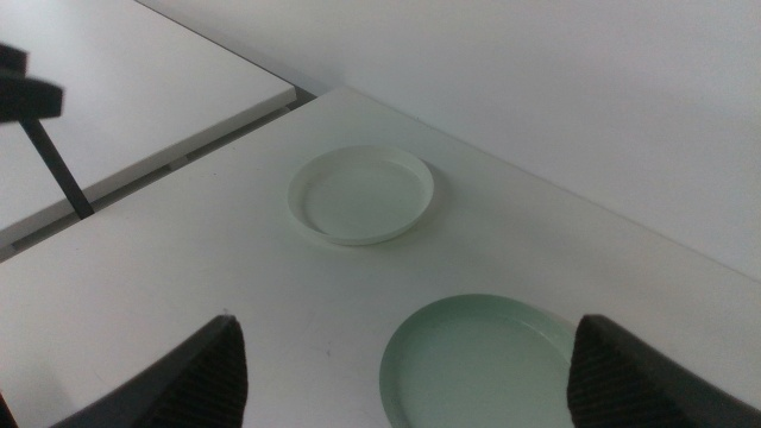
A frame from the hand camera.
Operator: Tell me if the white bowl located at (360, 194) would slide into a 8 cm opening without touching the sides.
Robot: no
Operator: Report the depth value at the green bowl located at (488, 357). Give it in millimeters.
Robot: I'd say 504 mm.
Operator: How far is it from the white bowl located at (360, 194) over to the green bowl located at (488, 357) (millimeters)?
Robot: Best guess: 272 mm.
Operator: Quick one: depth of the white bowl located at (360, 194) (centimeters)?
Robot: Somewhere near 68.7 cm.
